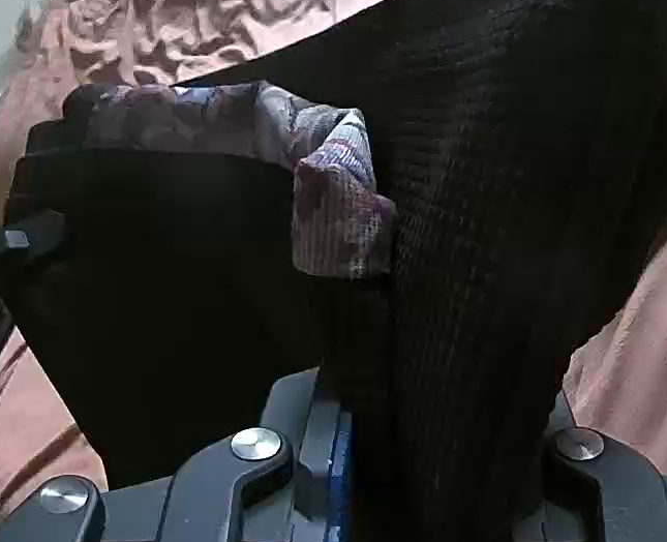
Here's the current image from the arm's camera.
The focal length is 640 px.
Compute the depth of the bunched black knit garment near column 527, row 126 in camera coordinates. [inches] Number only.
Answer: 2.8
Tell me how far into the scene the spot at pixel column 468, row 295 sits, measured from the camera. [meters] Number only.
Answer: 0.076
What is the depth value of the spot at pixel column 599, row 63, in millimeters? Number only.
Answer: 65
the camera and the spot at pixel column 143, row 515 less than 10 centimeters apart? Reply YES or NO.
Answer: YES
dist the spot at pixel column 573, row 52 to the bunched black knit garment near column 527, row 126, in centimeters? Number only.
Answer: 1.0
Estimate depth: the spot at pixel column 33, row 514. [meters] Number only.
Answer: 0.073
